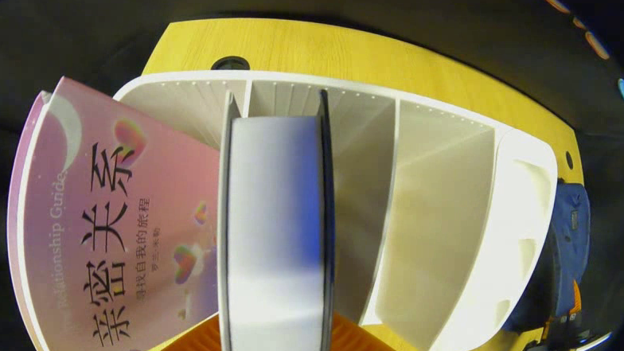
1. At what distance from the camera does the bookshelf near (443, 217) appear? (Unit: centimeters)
20.4 centimeters
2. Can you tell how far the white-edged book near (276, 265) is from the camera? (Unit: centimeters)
7.9 centimeters
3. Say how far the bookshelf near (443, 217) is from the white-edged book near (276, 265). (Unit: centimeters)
18.1 centimeters
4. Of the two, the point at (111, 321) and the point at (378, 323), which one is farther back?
the point at (378, 323)
